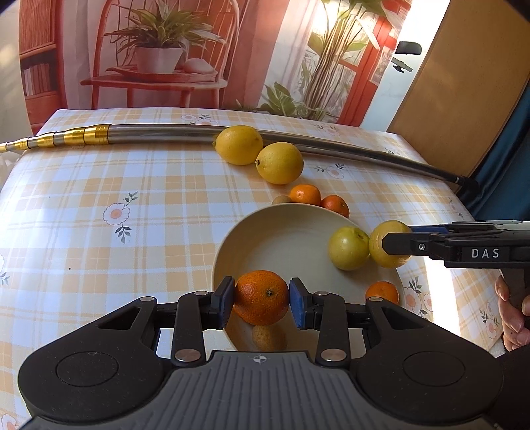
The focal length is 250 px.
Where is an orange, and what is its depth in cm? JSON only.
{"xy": [260, 293], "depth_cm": 13.4}
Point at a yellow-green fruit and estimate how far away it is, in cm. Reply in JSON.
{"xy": [238, 144], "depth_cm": 29.9}
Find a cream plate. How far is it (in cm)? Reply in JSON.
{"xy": [284, 239], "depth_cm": 26.1}
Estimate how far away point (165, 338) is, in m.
0.17
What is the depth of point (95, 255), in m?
0.20
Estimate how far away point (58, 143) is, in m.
0.27
